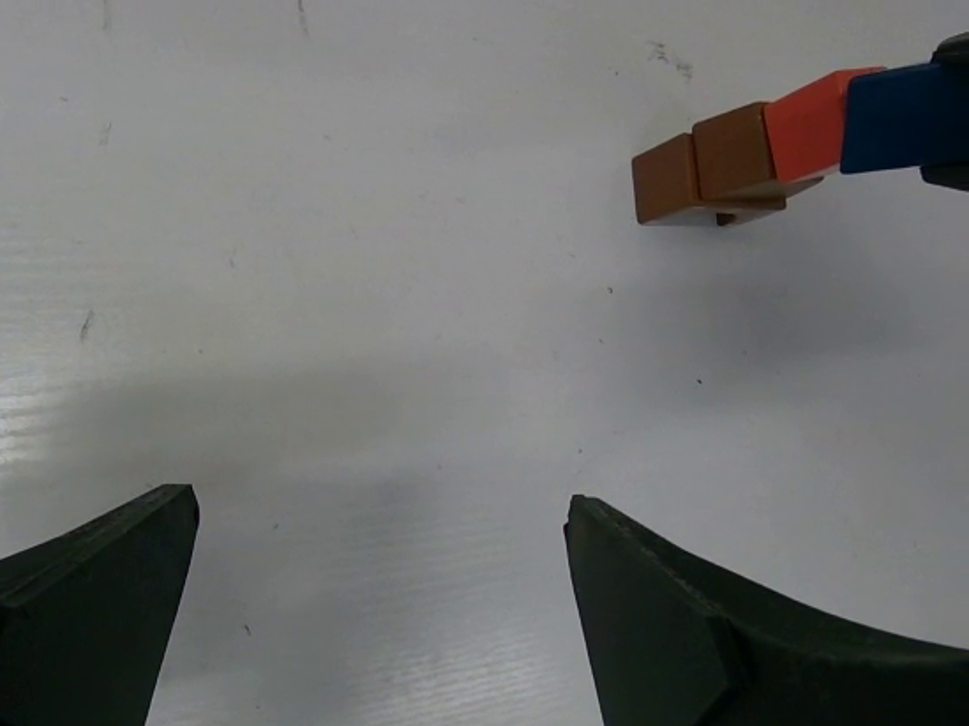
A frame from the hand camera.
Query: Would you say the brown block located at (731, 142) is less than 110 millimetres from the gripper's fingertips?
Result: No.
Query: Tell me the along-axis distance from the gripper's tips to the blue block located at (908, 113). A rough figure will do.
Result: 13 centimetres.
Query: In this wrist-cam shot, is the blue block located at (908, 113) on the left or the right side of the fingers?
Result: Right.
